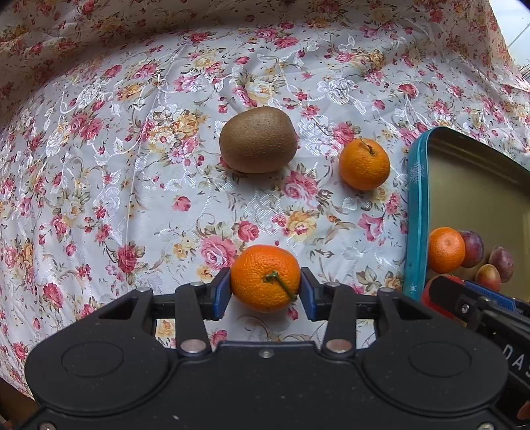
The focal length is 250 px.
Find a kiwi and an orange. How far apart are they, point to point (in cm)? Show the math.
Kiwi: at (258, 139), depth ≈ 16.3 cm
Orange: at (264, 272), depth ≈ 13.1 cm
Offset in the image plane ≈ 8.2 cm
Depth offset = 16.3 − 13.1 = 3.2 cm
Distance = √(offset in the image plane² + depth offset²) = √(8.2² + 3.2²) = 8.8 cm
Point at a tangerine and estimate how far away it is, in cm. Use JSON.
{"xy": [446, 253], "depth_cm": 16.5}
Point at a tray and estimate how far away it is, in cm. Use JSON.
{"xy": [462, 184], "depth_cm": 20.9}
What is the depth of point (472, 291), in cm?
9.9
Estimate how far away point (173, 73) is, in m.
0.219
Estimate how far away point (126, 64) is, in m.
0.224
